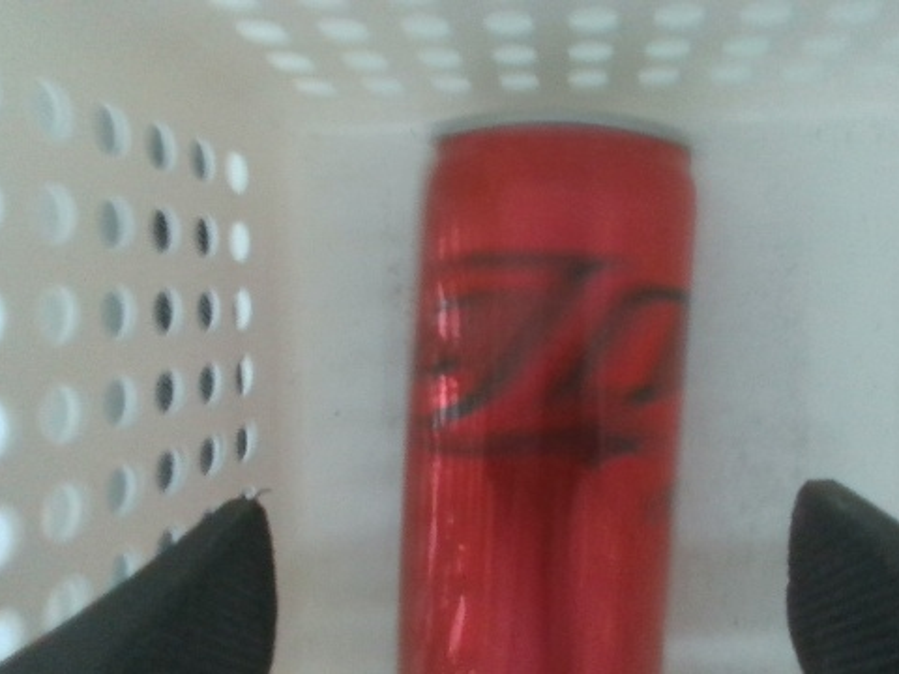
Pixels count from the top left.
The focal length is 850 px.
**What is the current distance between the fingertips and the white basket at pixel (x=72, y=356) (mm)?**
approximately 80mm

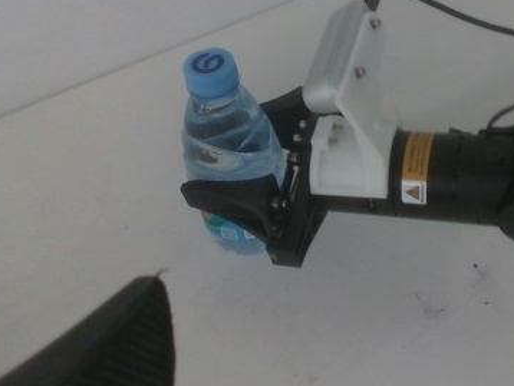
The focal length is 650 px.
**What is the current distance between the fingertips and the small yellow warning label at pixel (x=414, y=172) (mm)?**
approximately 258mm

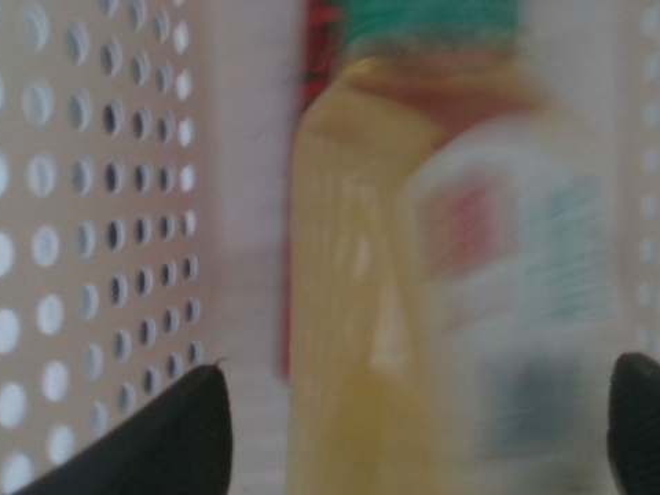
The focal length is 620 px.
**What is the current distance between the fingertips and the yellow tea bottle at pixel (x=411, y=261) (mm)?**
approximately 35mm

